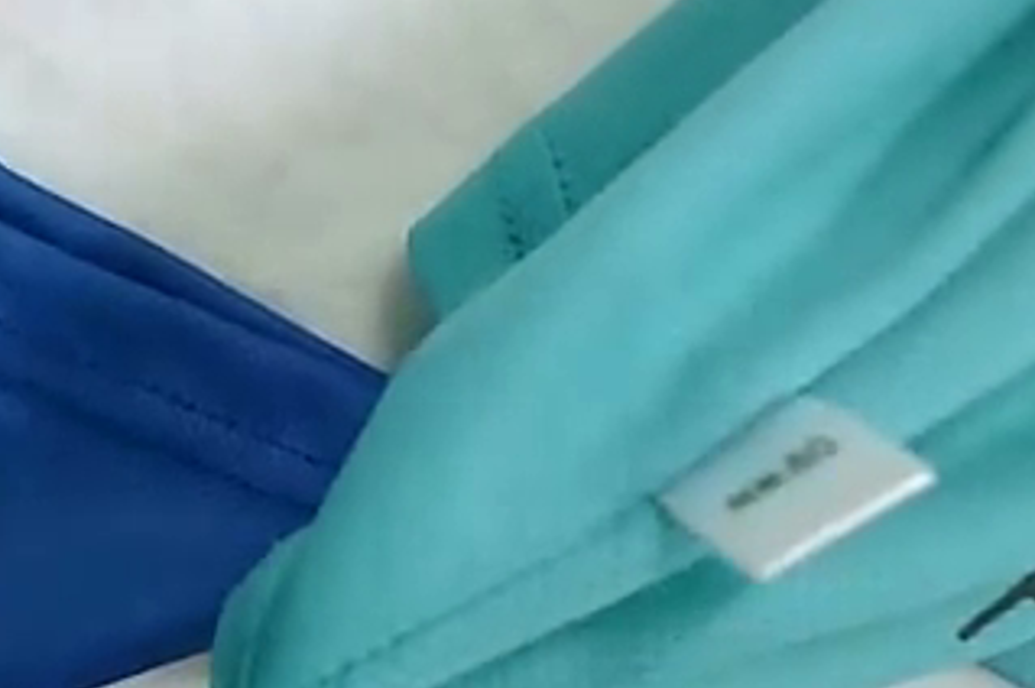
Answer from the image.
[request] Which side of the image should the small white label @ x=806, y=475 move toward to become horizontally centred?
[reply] left
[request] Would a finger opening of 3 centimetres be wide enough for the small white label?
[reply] Yes.
